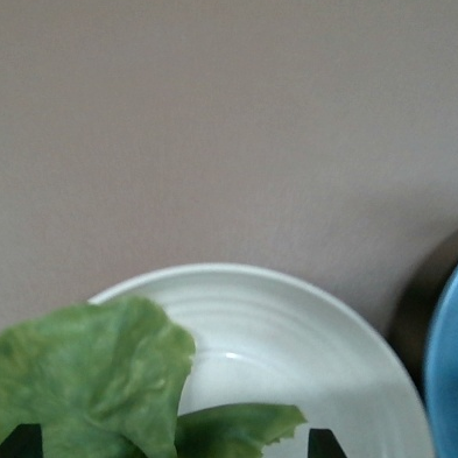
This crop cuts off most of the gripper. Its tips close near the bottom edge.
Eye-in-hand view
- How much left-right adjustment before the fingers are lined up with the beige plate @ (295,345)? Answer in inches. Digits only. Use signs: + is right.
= 2.1
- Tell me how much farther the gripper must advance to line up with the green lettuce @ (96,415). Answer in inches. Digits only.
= 1.0
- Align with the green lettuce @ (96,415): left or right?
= left
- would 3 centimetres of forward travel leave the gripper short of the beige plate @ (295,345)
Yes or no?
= yes
